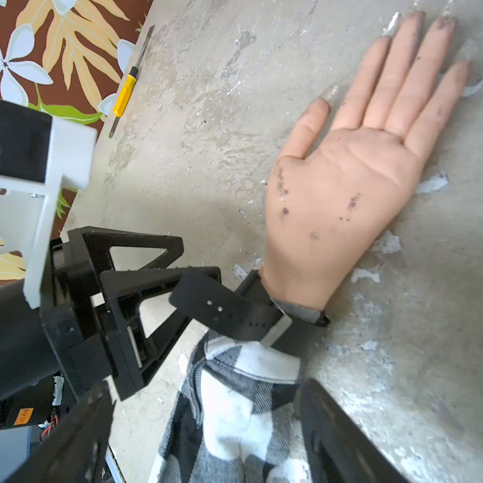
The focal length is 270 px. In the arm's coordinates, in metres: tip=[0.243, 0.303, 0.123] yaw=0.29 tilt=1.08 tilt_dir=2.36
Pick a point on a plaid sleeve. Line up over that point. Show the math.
Plaid sleeve: pixel (228, 435)
Where the gripper would land: (324, 385)
Gap right in the image ≈ -0.038 m
Gap up in the image ≈ -0.023 m
Image right, in the arm's axes = (cos(yaw), sin(yaw)) = (cos(0.29), sin(0.29)) = (0.958, 0.286)
Image up, in the arm's axes = (-sin(yaw), cos(yaw)) = (-0.286, 0.958)
Move = gap right × image right + gap up × image up = -0.038 × (0.958, 0.286) + (-0.023) × (-0.286, 0.958) = (-0.030, -0.033) m
Target = tip + move = (0.243, 0.303) + (-0.030, -0.033) = (0.213, 0.270) m
Distance to move = √((-0.030)² + (-0.033)²) = 0.045 m
Already lined up (within 0.02 m)? 0.045 ≥ 0.02, so no
